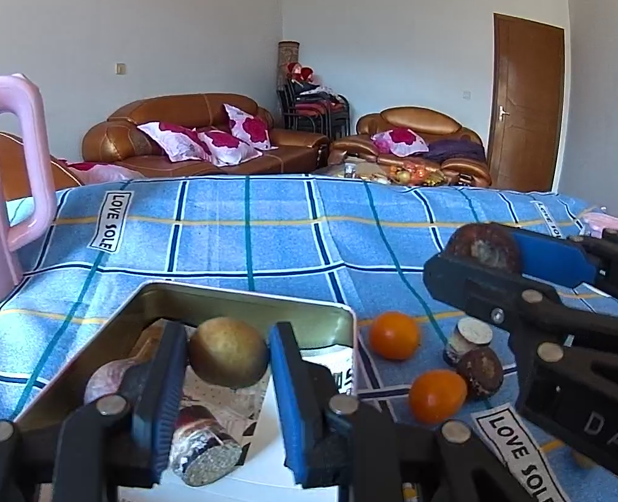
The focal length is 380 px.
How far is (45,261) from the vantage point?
33.0cm

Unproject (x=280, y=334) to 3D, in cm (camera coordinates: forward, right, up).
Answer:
(10.9, -0.8, -2.5)

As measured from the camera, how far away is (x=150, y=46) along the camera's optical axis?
8.030ft

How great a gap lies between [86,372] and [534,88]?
182.15 inches

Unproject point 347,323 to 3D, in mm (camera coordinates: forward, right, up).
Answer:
(243, 26, -47)

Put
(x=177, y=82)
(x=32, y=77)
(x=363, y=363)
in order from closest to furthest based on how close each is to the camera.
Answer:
1. (x=363, y=363)
2. (x=32, y=77)
3. (x=177, y=82)

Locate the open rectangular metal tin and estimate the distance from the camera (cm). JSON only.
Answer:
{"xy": [239, 304], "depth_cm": 25.5}

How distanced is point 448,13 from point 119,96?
3.573m

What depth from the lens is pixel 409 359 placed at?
0.889ft

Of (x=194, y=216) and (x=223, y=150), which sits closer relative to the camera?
(x=194, y=216)

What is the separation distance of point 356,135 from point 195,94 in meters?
1.613

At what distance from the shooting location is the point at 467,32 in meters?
3.435

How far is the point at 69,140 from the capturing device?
2.037 meters

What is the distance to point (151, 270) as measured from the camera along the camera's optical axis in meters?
0.344

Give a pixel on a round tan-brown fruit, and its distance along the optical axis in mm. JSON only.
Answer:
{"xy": [229, 351], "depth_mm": 113}

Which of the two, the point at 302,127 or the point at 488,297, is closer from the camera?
the point at 488,297

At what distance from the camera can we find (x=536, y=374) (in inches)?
3.09

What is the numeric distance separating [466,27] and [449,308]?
4.329m

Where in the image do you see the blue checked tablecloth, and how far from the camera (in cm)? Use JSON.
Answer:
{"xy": [239, 237], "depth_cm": 39.6}

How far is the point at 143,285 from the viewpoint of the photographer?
24.1cm
